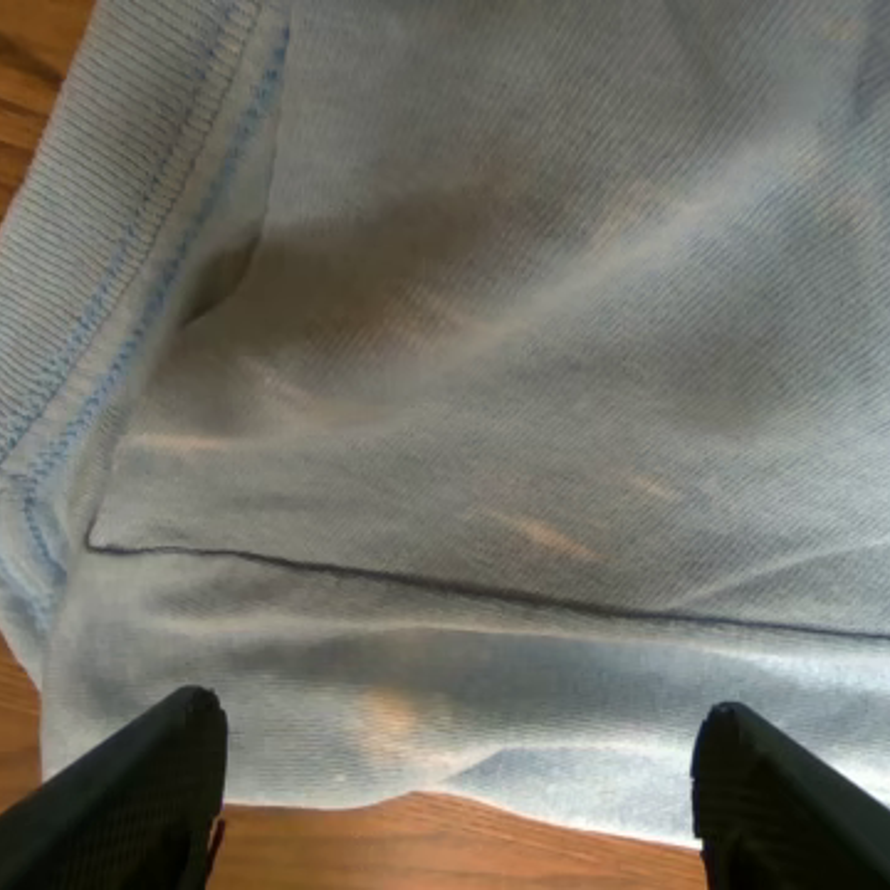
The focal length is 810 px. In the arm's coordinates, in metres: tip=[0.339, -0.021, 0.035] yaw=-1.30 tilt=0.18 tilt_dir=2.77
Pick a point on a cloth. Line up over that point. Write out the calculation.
Cloth: pixel (587, 369)
Going straight down, the gripper lands at: (489, 506)
Offset right in the image ~ 0.012 m
Offset up in the image ~ 0.026 m
Image right, in the arm's axes = (cos(yaw), sin(yaw)) = (cos(-1.30), sin(-1.30)) = (0.267, -0.964)
Image up, in the arm's axes = (-sin(yaw), cos(yaw)) = (0.964, 0.267)
Move = offset right * image right + offset up * image up = 0.012 * (0.267, -0.964) + 0.026 * (0.964, 0.267) = (0.028, -0.005) m
Goal = tip + move = (0.339, -0.021) + (0.028, -0.005) = (0.367, -0.026) m
Distance to move = sqrt(0.028**2 + (-0.005)**2) = 0.028 m
Lined up already (within 0.02 m)? 0.028 >= 0.02, so no
